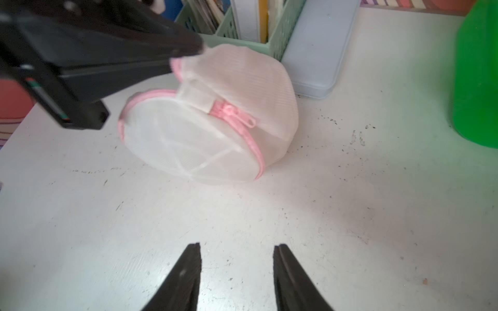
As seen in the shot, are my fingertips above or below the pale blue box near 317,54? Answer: In the shot, the fingertips are below the pale blue box near 317,54.
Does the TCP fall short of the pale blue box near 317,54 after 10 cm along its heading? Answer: Yep
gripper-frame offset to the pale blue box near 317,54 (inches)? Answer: You'd move 4.7 in to the right, 3.9 in up and 9.9 in forward.
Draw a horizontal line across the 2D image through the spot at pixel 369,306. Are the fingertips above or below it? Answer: The fingertips appear above the spot at pixel 369,306 in the 2D image.
